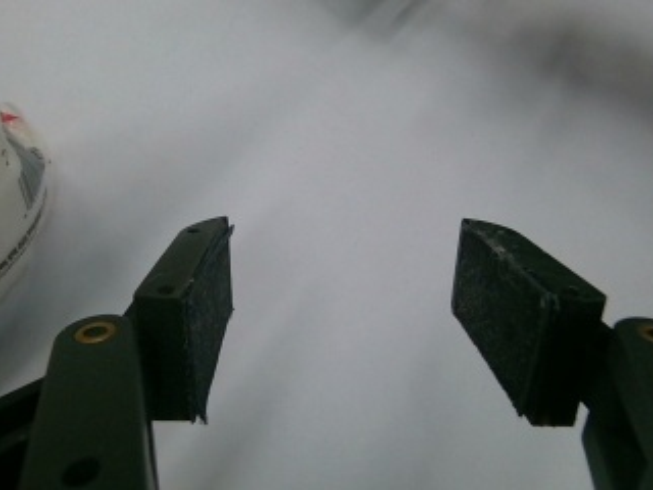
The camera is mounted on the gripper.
- Say the depth of the spot at pixel (231, 339). Roughly is fine.
- 7 in.
- Say the depth of the spot at pixel (274, 395). Roughly is fine.
- 6 in.
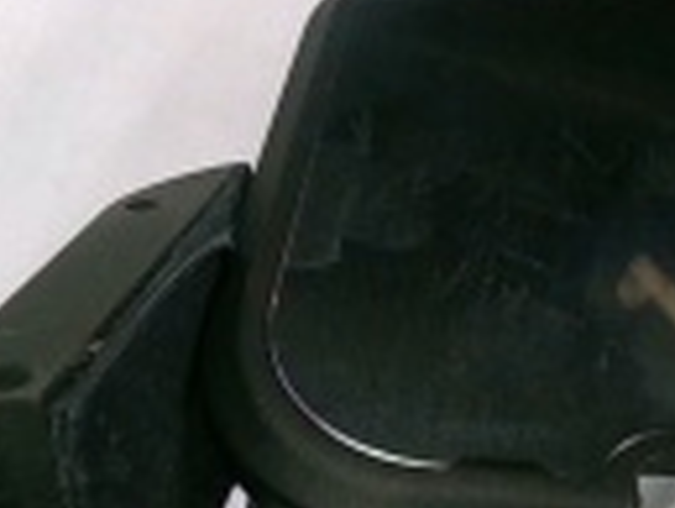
- Say the depth of the spot at pixel (347, 405). Roughly is fine.
- 3 in.
- Say the depth of the spot at pixel (175, 379). Roughly is fine.
- 3 in.
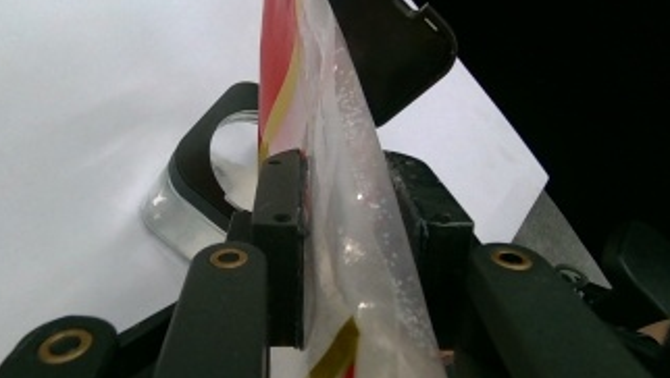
- Say the depth of the spot at pixel (7, 291). Roughly is fine.
- 8 in.
- Say the depth of the spot at pixel (406, 302). Roughly is fine.
- 3 in.
